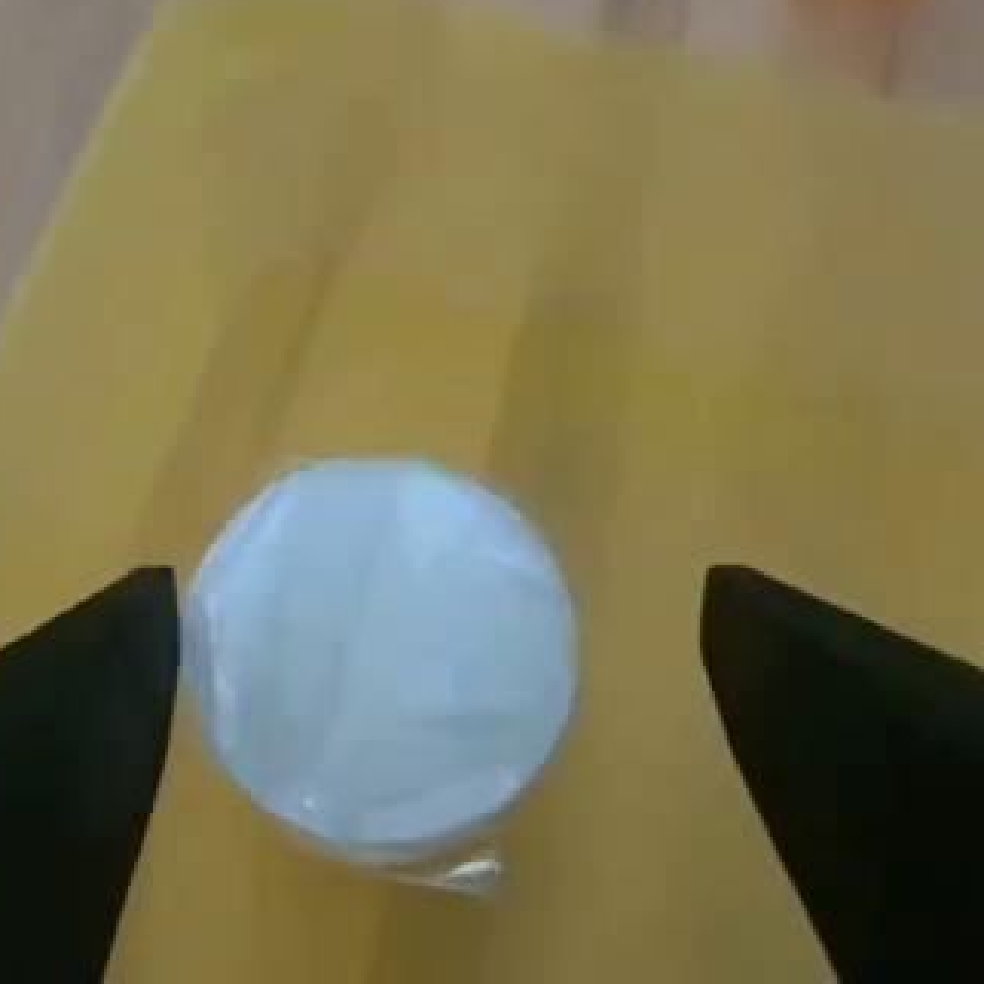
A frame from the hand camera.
The straight-line distance between the gripper tips and the bottle is 1cm.
